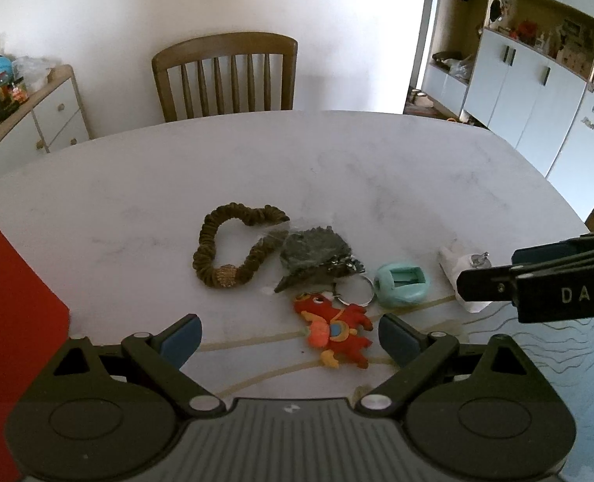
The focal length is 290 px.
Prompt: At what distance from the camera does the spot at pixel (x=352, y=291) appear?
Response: About 187 mm.

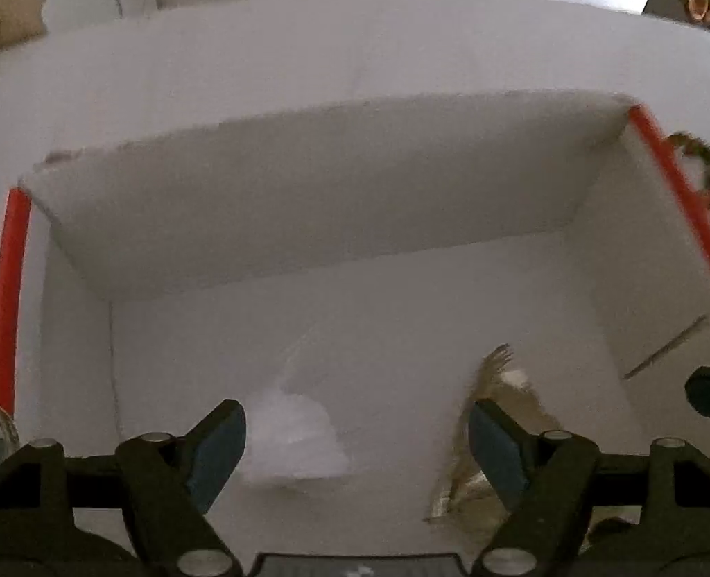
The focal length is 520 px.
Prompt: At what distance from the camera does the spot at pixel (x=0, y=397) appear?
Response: About 134 mm.

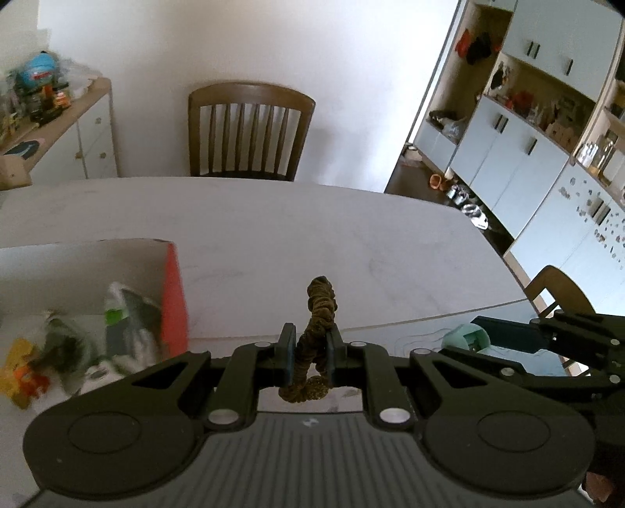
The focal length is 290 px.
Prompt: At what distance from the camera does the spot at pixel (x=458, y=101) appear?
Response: About 2433 mm.

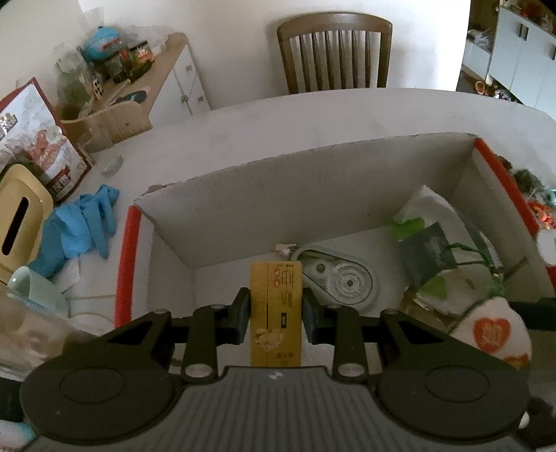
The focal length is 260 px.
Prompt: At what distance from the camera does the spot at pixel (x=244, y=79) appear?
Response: About 932 mm.

